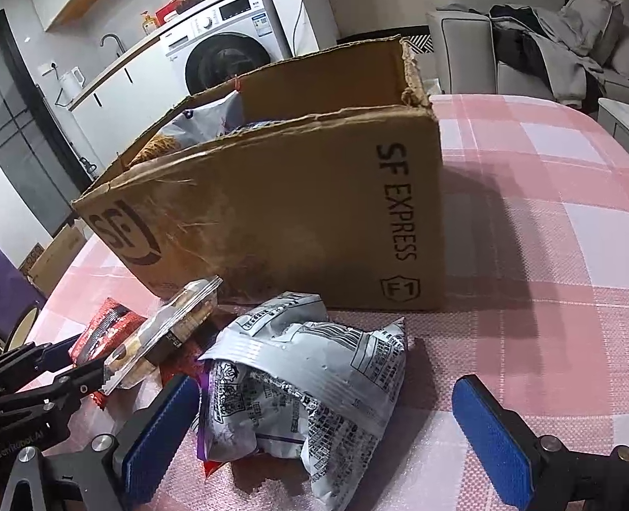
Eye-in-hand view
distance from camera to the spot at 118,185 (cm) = 16.1
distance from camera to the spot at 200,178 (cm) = 14.3
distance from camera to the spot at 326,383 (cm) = 11.0
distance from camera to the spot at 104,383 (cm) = 13.3
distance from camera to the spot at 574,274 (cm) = 16.5
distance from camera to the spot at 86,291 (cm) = 35.7
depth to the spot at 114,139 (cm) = 238.1
